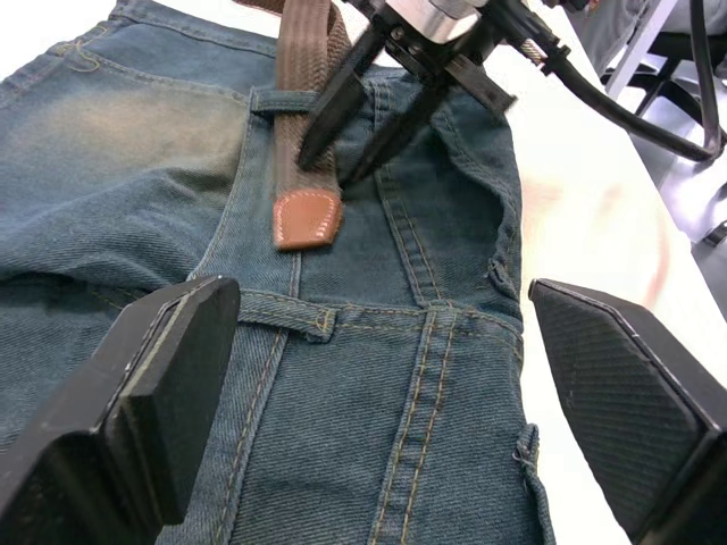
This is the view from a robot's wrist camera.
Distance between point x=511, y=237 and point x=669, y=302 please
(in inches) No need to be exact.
about 4 in
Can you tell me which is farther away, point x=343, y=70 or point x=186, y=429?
point x=343, y=70
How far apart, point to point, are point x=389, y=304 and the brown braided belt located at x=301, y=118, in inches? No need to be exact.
about 5 in
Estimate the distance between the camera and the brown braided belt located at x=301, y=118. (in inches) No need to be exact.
about 10 in
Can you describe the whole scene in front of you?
Blue denim jeans are spread on a white table, and a brown braided belt with a leather tip runs through one of their belt loops. Another black robotic gripper with a cable reaches in from the top, close to the belt. Two dark gripper fingers frame the view at the lower left and right, and part of the floor shows at the upper right.
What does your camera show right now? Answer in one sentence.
A pair of blue jeans lies on a white table, with a brown braided belt passing under one of its loops and a black gripper reaching toward the belt.
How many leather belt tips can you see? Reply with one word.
One
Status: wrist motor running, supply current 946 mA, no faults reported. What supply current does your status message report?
946 mA
